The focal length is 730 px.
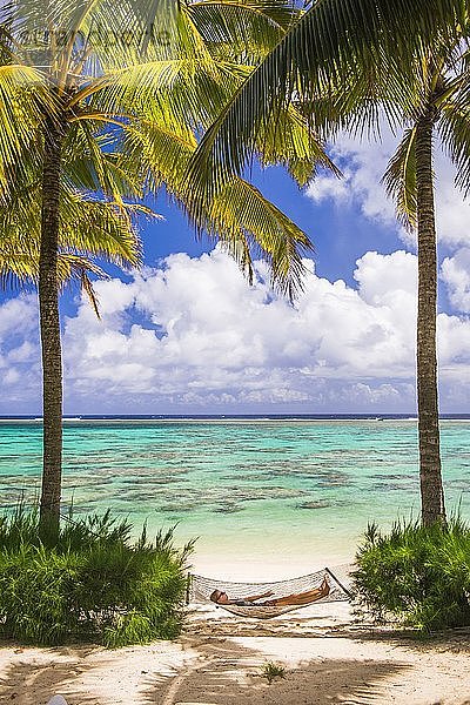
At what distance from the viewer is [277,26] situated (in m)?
7.76

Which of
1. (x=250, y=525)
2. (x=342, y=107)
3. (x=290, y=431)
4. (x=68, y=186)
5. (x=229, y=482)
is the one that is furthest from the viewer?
(x=290, y=431)

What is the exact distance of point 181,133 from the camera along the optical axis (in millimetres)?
8039

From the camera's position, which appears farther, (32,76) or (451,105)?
(451,105)

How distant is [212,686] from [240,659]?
2.17ft

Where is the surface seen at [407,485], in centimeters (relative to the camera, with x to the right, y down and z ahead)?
(657, 509, 2794)

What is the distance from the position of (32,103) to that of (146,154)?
5.95ft

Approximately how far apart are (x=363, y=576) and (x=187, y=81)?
4.97 meters

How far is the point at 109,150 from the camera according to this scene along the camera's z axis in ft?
33.9

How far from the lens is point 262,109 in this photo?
5273 millimetres

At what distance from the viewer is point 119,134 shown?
29.5 ft

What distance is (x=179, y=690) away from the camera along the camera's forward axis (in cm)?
450

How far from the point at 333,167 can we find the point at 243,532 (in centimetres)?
1026

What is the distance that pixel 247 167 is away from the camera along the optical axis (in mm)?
5797

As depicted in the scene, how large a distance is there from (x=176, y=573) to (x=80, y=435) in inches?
2494

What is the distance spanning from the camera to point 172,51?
7.32 meters

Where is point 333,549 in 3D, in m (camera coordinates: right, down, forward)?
(2.03, 4.07, 15.15)

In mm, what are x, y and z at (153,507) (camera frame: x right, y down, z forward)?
(-2516, 4760, 22547)

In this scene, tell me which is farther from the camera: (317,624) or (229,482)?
(229,482)

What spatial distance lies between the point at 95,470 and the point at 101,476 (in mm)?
2848

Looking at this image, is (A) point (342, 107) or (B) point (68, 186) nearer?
(A) point (342, 107)

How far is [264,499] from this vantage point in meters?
23.6

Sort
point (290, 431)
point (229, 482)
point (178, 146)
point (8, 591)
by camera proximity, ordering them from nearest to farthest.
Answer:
1. point (8, 591)
2. point (178, 146)
3. point (229, 482)
4. point (290, 431)
